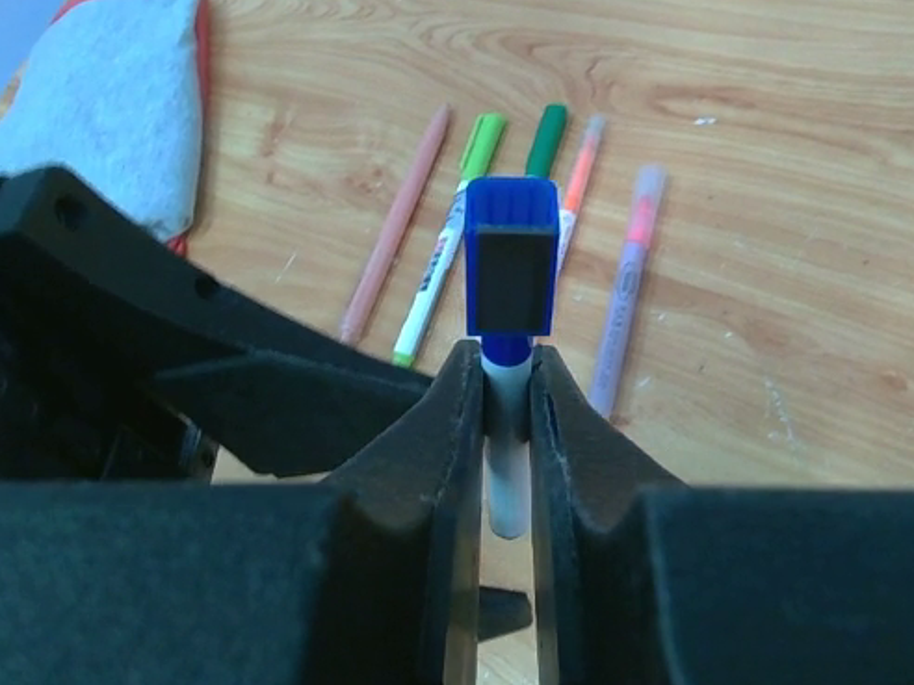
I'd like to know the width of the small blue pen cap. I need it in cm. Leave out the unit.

1.2

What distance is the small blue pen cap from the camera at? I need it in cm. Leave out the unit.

10.2

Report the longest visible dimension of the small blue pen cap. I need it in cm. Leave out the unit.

2.4

